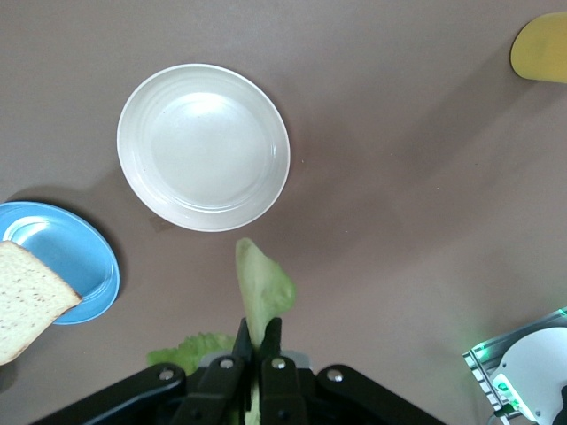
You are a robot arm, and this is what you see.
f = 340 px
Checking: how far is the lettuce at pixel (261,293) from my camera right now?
Roughly 6 inches
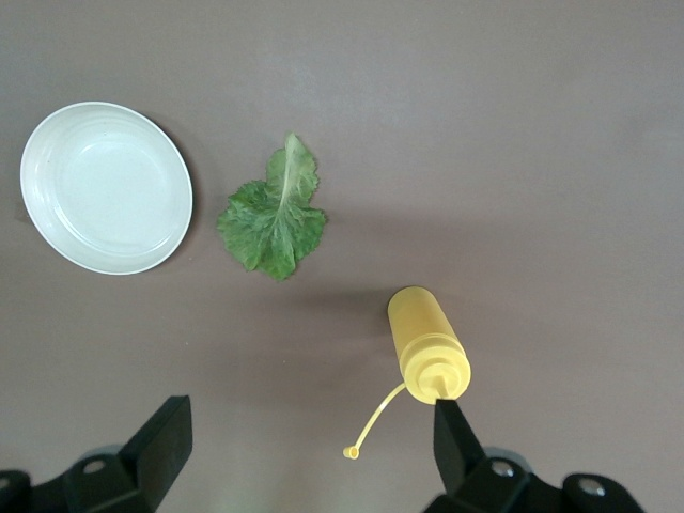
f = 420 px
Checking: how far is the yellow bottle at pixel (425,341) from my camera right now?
Roughly 15 inches
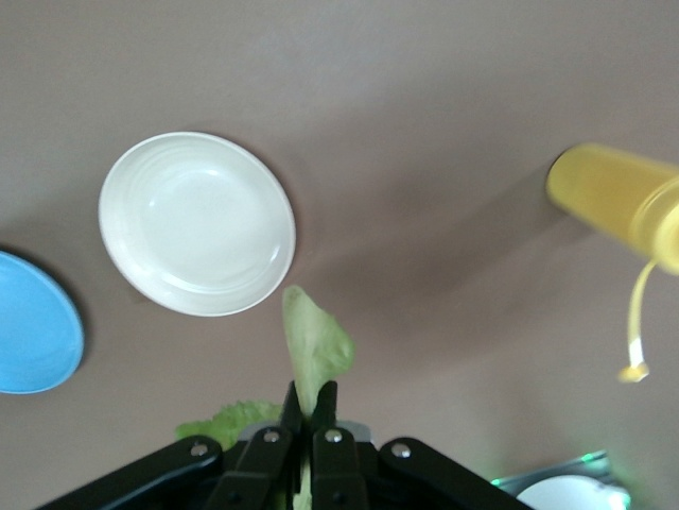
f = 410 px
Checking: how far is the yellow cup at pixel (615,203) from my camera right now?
Roughly 12 inches
